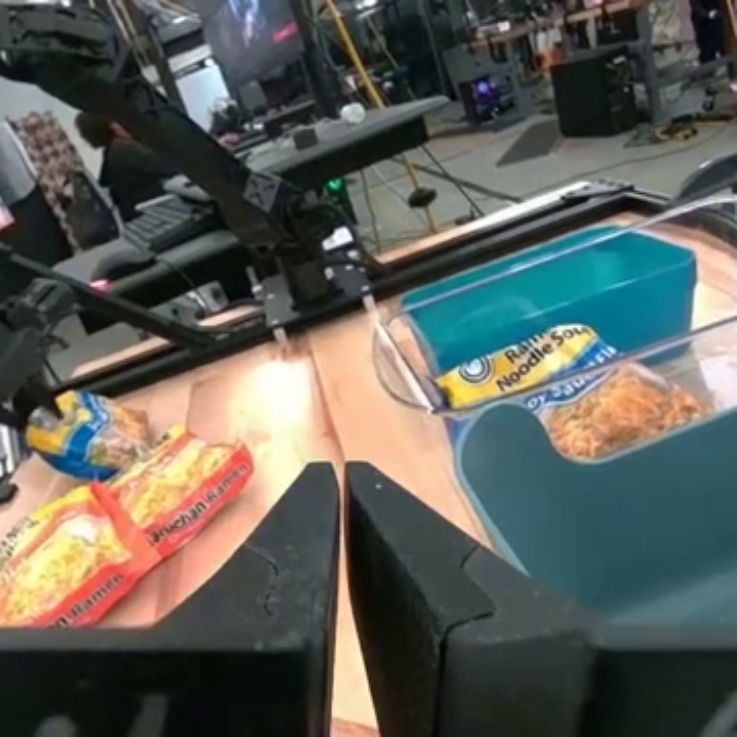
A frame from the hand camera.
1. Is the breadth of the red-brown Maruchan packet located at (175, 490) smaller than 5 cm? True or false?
false
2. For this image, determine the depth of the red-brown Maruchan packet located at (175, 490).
around 46.0 cm
